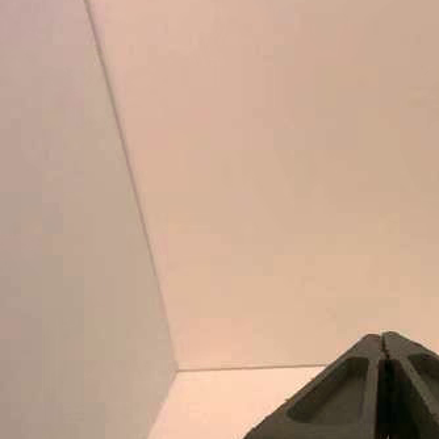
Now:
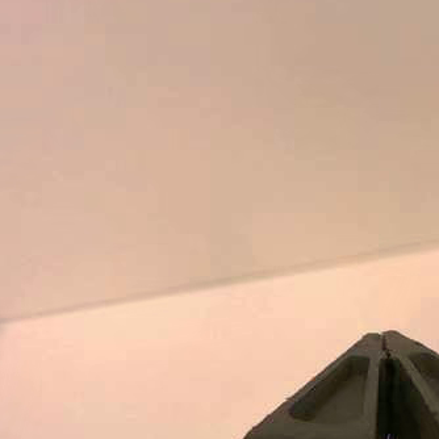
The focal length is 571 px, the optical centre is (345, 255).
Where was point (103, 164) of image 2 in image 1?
[286, 230]
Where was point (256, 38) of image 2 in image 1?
[437, 124]
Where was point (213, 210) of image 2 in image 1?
[377, 282]
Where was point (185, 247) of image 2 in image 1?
[347, 315]
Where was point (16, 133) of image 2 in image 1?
[221, 197]
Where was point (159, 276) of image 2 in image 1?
[319, 340]
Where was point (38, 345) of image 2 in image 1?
[204, 391]
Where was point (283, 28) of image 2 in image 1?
out of view
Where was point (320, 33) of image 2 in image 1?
out of view
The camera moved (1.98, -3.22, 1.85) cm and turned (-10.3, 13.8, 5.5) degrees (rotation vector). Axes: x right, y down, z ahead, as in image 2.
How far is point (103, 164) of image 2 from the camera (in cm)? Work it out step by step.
Match in image 1: (286, 230)
Lens distortion: small
With the camera's turn undone = (286, 230) rotated by (10.3, -13.8, -5.5) degrees = (129, 134)
Disparity in y = 134 - 164 = -30 px
Pixels from centre = 134 - 255 = -121 px
Depth = (focal length * move down - pixels from centre * move ahead) / disparity = (571 * (-3.22) - (-121) * 1.85) / (-30) = (-1838.62 - (-223.85)) / (-30) = -1614.77 / (-30) = 53.8 cm
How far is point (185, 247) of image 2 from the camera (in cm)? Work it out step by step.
Match in image 1: (347, 315)
Lens distortion: small
With the camera's turn undone = (347, 315) rotated by (10.3, -13.8, -5.5) degrees = (208, 218)
Disparity in y = 218 - 247 = -29 px
Pixels from centre = 218 - 255 = -37 px
Depth = (focal length * move down - pixels from centre * move ahead) / disparity = (571 * (-3.22) - (-37) * 1.85) / (-29) = (-1838.62 - (-68.45)) / (-29) = -1770.17 / (-29) = 61.0 cm
